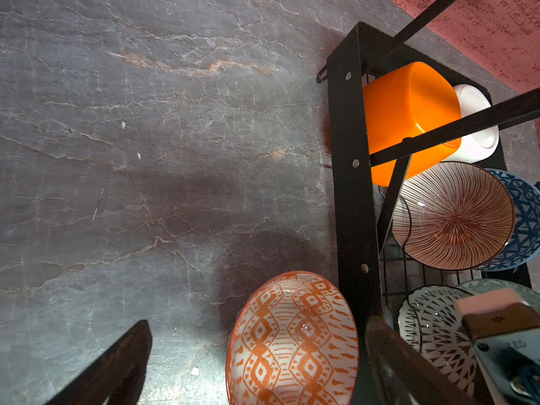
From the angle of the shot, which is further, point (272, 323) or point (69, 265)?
point (272, 323)

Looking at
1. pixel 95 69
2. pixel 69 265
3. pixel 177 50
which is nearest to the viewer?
pixel 69 265

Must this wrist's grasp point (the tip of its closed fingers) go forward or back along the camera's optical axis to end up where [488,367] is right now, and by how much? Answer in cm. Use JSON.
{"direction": "forward", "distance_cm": 2.6}

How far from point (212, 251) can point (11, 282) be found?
0.461ft

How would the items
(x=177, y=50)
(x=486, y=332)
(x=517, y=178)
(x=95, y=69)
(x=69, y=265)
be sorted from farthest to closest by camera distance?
(x=517, y=178) → (x=177, y=50) → (x=95, y=69) → (x=69, y=265) → (x=486, y=332)

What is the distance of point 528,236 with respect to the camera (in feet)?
0.88

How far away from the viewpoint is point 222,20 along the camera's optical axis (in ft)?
0.85

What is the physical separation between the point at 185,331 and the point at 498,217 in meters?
0.32

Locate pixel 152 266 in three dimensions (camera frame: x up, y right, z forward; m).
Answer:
(-0.051, -0.100, 0.188)

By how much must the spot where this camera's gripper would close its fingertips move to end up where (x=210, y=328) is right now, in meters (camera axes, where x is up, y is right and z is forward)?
(-0.055, -0.048, 0.104)

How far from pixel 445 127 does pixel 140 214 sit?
0.24m

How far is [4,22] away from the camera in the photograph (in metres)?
0.17

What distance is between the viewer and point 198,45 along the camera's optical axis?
24.2 cm

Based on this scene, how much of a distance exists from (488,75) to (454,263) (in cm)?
54.6

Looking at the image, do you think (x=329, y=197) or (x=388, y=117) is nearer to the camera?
(x=388, y=117)

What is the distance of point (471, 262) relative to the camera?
246mm

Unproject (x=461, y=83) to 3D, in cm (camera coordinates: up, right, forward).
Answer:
(16.5, 28.2, 35.1)

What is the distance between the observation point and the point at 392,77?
23.4 centimetres

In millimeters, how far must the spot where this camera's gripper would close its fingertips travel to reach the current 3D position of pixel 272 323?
133

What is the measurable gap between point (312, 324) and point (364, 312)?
0.05 meters

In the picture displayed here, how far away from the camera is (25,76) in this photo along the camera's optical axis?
0.17 m

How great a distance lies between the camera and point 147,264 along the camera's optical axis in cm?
18.7

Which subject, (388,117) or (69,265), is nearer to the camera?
(69,265)

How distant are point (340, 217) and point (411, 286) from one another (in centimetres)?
15.4

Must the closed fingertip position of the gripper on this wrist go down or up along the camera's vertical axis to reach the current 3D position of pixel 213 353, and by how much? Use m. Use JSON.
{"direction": "down", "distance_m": 0.073}

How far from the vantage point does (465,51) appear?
534 mm

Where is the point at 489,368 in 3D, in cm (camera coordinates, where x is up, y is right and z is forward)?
(-7.8, 11.0, 12.1)
